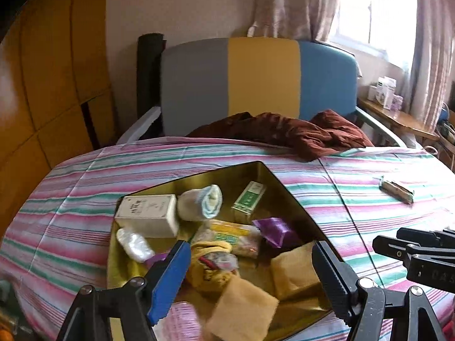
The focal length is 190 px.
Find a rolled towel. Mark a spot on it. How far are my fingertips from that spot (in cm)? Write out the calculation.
Where the fingertips would meet: pixel (250, 241), depth ≈ 13.1 cm
Rolled towel: pixel (201, 203), depth ≈ 26.6 cm
Forward = object depth - fingertip depth = 26.6 - 13.1 = 13.5 cm
Right of the fingertips ≈ -6.8 cm
Down from the fingertips ≈ -1.7 cm
Distance = √(forward² + right² + down²) = √(13.5² + (-6.8)² + (-1.7)²) = 15.2 cm
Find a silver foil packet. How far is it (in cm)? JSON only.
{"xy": [396, 189], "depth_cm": 37.7}
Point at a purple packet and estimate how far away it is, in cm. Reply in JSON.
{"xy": [277, 231], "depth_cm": 25.0}
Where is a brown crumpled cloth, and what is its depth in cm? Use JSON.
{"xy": [293, 132], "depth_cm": 46.4}
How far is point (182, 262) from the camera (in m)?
0.101
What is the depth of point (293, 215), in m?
0.291
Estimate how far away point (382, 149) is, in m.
0.527
